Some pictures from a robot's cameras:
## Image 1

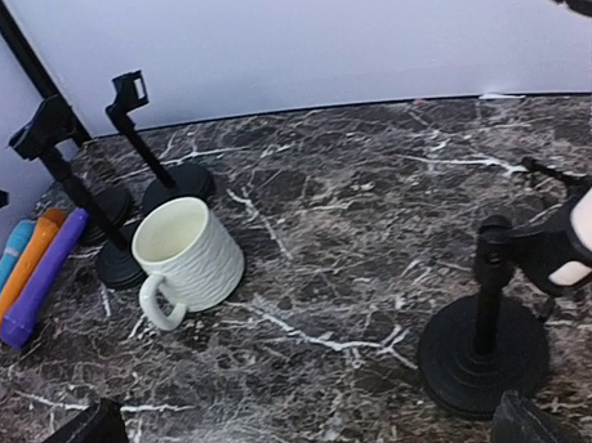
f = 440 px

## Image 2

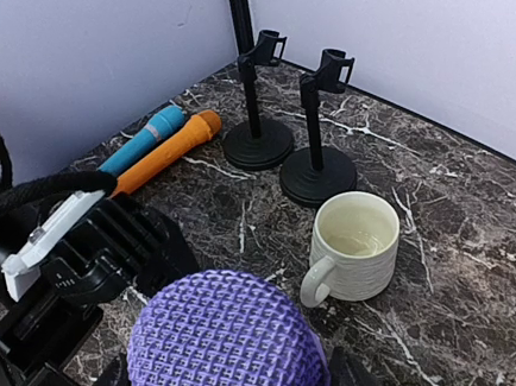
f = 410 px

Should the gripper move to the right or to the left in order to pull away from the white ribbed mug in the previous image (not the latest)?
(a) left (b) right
b
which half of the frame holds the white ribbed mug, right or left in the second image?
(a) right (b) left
a
